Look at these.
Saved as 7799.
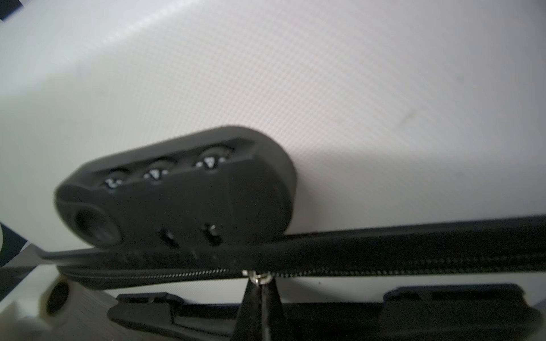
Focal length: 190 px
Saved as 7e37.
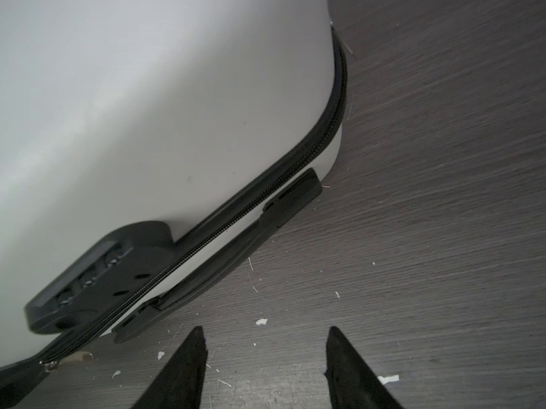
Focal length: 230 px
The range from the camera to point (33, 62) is 3.1 inches.
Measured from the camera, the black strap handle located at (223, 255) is 6.9 inches away.
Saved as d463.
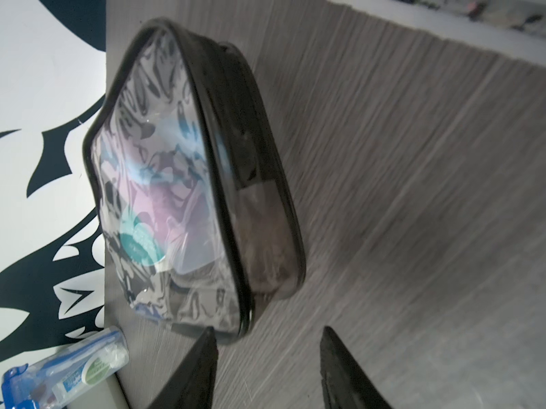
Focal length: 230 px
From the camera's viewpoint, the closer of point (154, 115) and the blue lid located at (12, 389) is point (154, 115).
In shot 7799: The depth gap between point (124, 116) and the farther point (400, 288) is 1.1 inches.
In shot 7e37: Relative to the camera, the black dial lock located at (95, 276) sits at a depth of 3.8 inches.
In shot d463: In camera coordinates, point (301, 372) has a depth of 5.7 inches.
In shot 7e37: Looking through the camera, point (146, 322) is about 7.5 inches away.
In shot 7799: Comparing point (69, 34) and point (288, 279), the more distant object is point (288, 279).
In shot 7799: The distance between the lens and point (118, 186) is 2.5 inches.
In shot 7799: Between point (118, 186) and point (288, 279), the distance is 3.1 inches.
